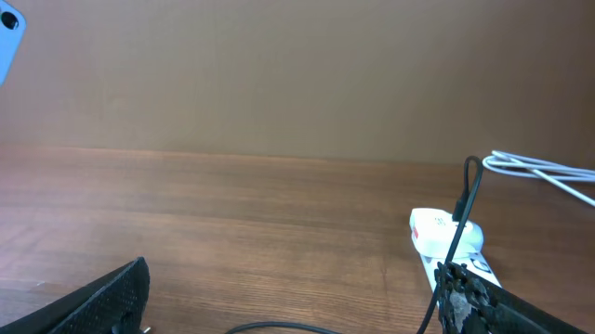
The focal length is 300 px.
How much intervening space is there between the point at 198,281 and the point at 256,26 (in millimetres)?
441

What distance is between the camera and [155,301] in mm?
308

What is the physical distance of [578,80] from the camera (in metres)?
0.531

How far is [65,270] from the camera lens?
0.346 metres

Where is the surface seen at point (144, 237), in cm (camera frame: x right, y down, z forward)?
(-20.1, 9.6, 40.1)

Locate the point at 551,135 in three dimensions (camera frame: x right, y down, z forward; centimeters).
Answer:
(49.8, -5.9, 57.8)

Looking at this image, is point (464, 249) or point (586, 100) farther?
point (586, 100)

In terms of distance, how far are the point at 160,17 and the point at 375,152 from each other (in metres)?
0.492

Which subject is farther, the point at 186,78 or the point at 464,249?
the point at 186,78

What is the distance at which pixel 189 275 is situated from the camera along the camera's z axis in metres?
0.341

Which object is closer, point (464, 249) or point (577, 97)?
point (464, 249)

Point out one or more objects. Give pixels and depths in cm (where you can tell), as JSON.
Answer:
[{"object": "socket", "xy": [444, 231], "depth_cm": 32.5}, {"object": "cable", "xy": [462, 223]}, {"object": "phone", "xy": [7, 37]}]

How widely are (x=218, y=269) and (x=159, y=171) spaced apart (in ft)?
1.024

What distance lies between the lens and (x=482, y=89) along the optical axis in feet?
1.821

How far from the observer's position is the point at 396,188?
0.529 m

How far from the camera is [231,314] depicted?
296 mm

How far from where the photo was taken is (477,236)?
1.076 feet

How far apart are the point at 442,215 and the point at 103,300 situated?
0.351 m
